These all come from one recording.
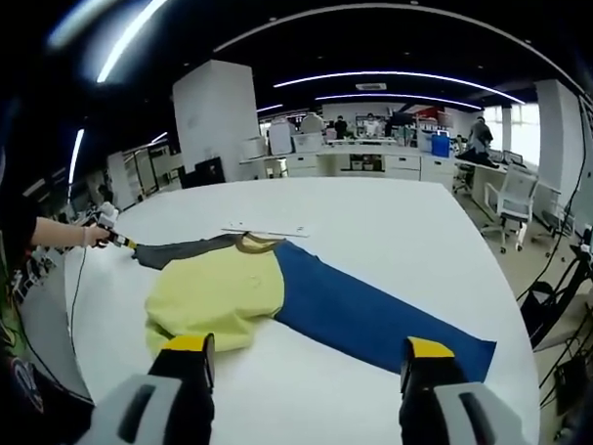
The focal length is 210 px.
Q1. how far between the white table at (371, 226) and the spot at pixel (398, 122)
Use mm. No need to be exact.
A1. 5604 millimeters

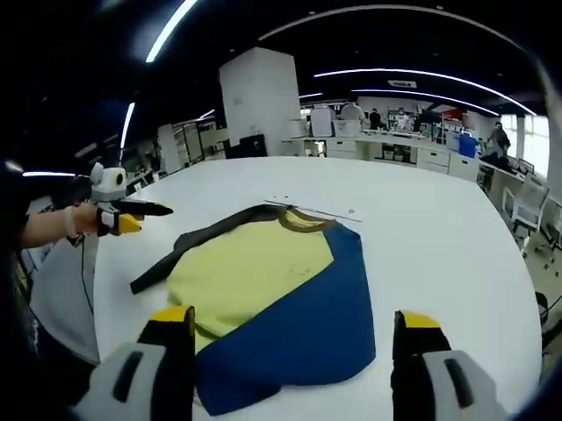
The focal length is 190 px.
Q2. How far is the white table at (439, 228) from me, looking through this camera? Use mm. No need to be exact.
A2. 310 millimeters

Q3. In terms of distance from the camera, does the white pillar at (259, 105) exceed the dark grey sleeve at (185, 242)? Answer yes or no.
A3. Yes

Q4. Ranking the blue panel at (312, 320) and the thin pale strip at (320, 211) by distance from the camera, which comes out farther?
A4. The thin pale strip

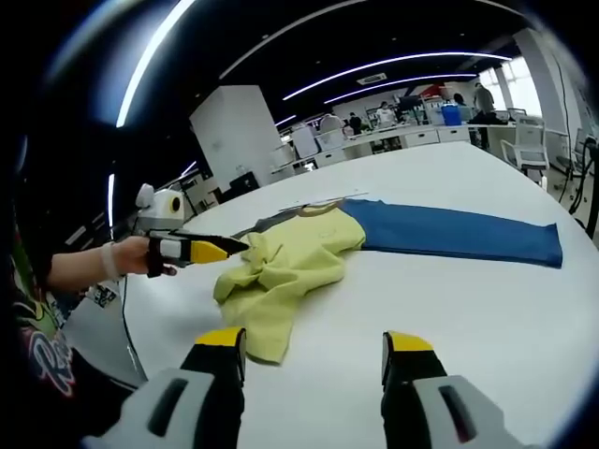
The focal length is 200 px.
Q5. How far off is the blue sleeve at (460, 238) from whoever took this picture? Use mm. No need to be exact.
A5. 202 millimeters

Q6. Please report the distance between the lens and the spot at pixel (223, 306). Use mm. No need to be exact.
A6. 269 millimeters

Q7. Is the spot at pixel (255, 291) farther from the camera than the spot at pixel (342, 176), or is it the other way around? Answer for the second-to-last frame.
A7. The spot at pixel (342, 176)

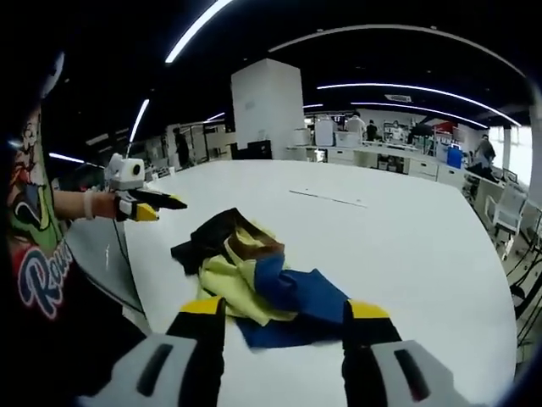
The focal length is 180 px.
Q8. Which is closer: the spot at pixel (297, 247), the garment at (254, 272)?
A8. The garment at (254, 272)

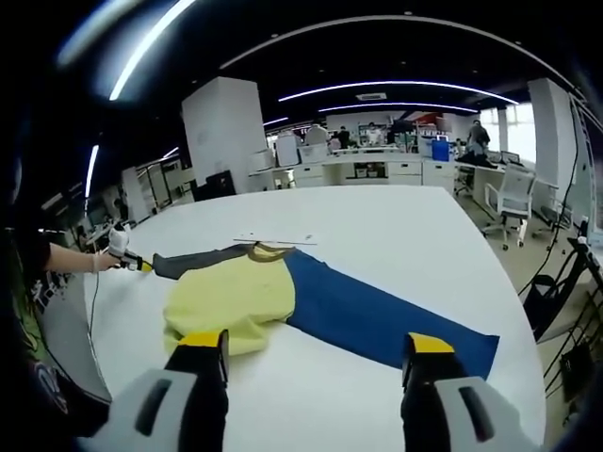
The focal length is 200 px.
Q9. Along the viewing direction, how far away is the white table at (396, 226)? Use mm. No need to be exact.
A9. 513 millimeters

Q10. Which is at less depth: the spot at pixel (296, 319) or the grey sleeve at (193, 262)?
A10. The spot at pixel (296, 319)

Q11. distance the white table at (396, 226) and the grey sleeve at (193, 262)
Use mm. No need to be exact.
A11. 585 millimeters

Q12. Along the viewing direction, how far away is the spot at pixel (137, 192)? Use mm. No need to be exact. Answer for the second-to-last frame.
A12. 279 millimeters

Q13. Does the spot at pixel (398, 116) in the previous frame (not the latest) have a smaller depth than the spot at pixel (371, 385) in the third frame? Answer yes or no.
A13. No

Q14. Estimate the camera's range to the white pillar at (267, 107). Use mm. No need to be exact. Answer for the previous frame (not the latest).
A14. 2519 millimeters

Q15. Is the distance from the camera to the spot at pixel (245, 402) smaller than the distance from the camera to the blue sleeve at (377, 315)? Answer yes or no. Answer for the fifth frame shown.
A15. Yes

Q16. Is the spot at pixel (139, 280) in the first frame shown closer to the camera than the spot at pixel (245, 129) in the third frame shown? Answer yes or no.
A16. Yes

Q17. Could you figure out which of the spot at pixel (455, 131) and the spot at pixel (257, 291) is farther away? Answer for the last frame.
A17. The spot at pixel (455, 131)

